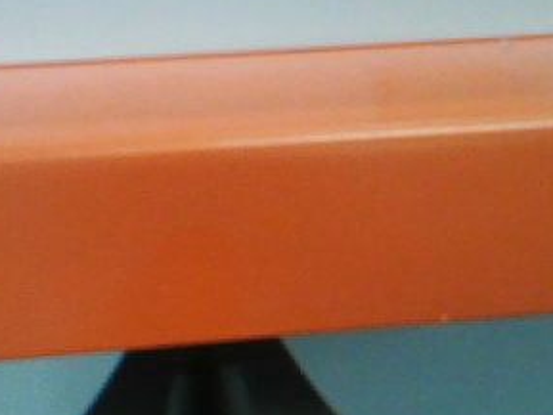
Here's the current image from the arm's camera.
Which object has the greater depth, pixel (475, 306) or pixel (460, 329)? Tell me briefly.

Looking at pixel (475, 306) and pixel (460, 329), the one further back is pixel (460, 329).

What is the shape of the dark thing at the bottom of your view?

It looks like a trapezoid that gets wider towards the bottom of the picture.

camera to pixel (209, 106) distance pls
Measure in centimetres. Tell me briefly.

Looking through the camera, pixel (209, 106) is about 9.9 cm away.

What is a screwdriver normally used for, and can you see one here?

A screwdriver is normally used for turning screws, but I can't see one here.

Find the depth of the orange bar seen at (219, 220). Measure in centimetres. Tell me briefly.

In this image, the depth of the orange bar seen at (219, 220) is roughly 8.9 cm.

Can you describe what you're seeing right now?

I see a smooth, glossy orange bar running right across the view, with a dark shape below it and a plain blue-grey background.

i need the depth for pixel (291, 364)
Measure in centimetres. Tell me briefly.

Pixel (291, 364) appears at a camera distance of 9.8 cm.

